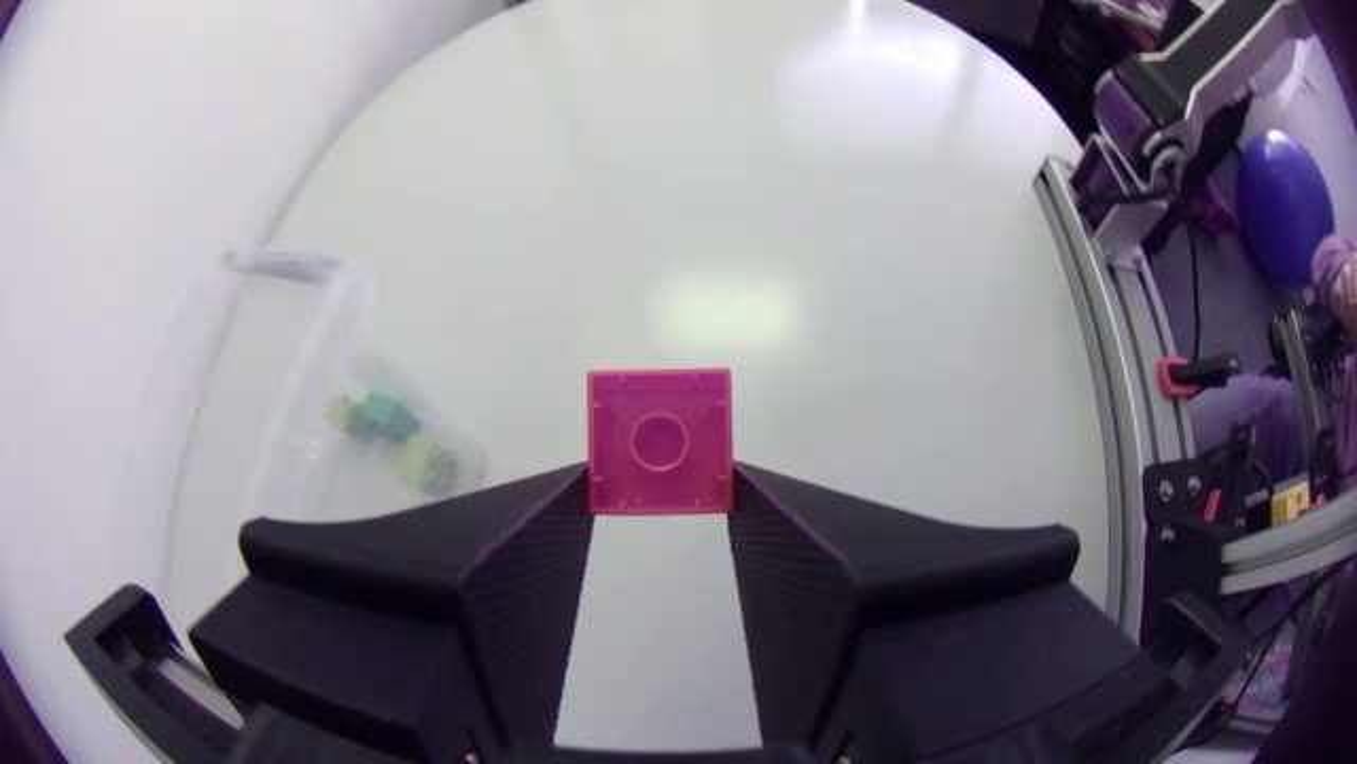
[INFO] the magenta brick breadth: 1.3 inches
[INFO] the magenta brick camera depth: 4.3 inches
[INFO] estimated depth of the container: 5.3 inches
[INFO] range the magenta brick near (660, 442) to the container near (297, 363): 5.1 inches
